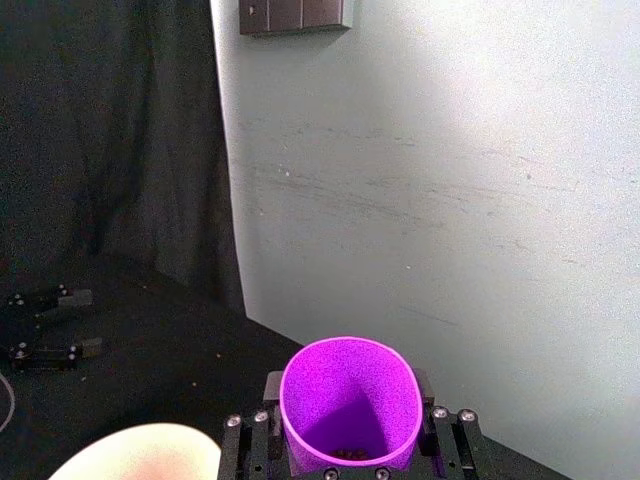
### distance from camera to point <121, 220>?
35.4 inches

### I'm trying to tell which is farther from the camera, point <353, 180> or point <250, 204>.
point <250, 204>

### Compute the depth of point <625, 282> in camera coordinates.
22.3 inches

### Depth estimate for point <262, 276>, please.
41.3 inches

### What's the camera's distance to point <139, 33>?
31.8 inches

